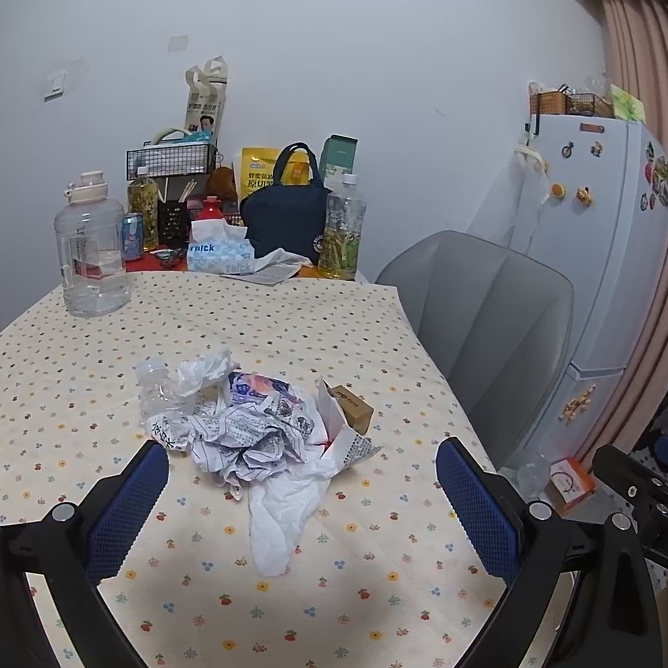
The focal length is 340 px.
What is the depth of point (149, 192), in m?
0.732
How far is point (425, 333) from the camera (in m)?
0.732
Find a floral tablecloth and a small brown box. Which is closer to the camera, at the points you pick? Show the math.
Floral tablecloth: pixel (246, 610), depth ≈ 15.8 cm
Small brown box: pixel (352, 409), depth ≈ 29.4 cm
Depths: 15.8 < 29.4
Closer to the camera: floral tablecloth
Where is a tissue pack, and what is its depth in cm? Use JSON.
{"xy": [219, 254], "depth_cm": 63.1}
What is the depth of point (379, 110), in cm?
87.0
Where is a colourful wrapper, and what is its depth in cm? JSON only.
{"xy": [257, 388], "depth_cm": 30.0}
